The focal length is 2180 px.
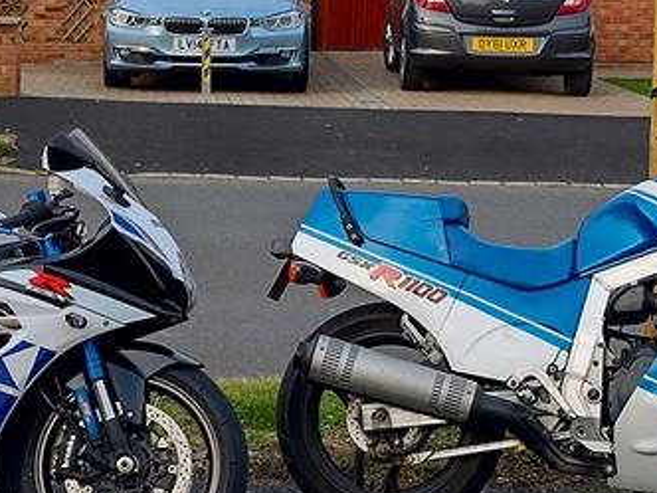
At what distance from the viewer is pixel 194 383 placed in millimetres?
6101

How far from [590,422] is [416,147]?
469 inches

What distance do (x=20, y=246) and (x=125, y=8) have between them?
15.9 metres

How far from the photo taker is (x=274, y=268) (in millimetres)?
12356

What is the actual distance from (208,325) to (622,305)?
167 inches

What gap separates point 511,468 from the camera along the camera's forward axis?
296 inches

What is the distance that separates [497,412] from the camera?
6.43m

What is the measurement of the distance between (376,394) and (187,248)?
21.7 feet

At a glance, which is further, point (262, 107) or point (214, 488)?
point (262, 107)

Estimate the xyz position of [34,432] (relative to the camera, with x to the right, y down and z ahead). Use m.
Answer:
(-0.82, 0.52, 6.06)

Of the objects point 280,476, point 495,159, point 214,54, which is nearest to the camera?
point 280,476

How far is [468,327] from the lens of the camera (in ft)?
21.5

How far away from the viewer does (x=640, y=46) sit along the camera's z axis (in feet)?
90.2

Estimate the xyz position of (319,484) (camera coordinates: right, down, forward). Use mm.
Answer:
(-27, 729, 6694)

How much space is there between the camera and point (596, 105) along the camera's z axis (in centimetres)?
2224

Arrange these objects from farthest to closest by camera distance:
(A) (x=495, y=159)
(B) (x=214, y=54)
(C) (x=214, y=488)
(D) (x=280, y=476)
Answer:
(B) (x=214, y=54), (A) (x=495, y=159), (D) (x=280, y=476), (C) (x=214, y=488)

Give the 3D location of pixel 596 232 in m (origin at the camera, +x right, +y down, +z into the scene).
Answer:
(0.80, -0.04, 6.59)

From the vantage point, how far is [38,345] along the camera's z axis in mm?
5962

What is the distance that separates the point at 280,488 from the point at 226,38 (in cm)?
1466

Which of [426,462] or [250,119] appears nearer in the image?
[426,462]

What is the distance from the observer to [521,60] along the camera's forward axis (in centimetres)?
2261

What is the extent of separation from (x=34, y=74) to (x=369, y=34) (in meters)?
6.71

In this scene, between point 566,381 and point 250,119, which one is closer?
point 566,381
